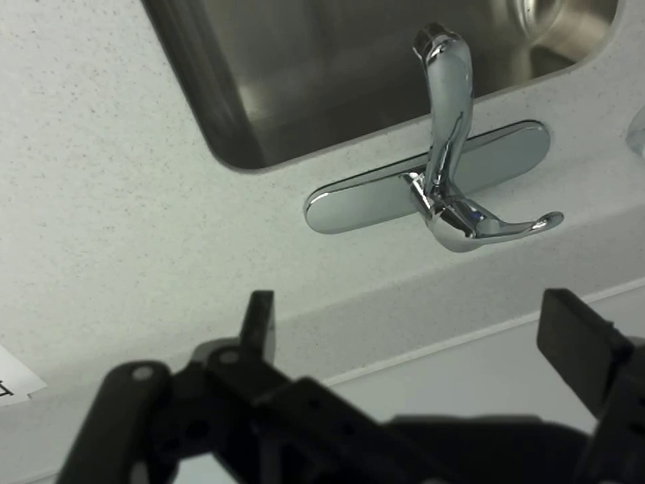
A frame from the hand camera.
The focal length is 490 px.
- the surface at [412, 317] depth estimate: 560 mm.
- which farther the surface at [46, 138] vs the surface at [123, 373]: The surface at [46, 138].
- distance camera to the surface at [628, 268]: 541 mm.
